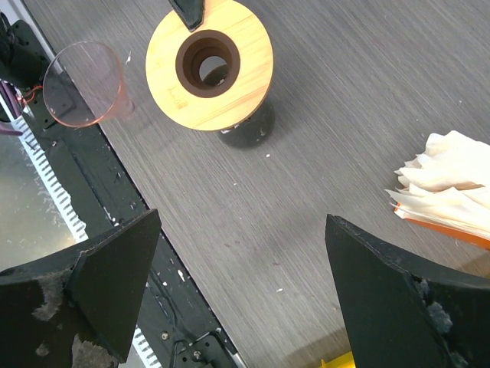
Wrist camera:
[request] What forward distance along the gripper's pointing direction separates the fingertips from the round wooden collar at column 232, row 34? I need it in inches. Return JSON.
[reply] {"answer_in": 7.6}
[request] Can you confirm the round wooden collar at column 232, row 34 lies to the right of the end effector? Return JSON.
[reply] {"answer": false}
